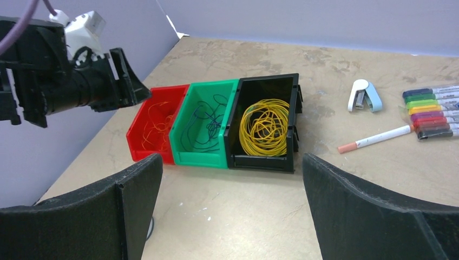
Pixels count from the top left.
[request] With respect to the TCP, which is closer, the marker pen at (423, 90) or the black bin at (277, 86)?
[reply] the black bin
